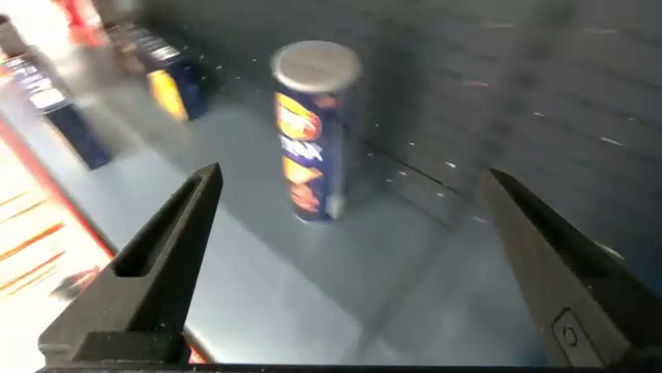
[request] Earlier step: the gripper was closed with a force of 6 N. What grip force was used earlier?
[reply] 6 N
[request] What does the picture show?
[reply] A dark blue cylindrical can with a pale lid stands on a grey surface by a dark wall, seen between two black gripper fingers, with blurry dark blue packages at the upper left.
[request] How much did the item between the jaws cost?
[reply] The photo doesn't show a price, so I can't tell what it cost.
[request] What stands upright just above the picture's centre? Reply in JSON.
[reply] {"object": "dark blue cylindrical can with a pale lid"}
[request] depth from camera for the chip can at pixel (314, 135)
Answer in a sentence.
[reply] The camera's distance to the chip can at pixel (314, 135) comes out to 11.5 inches.
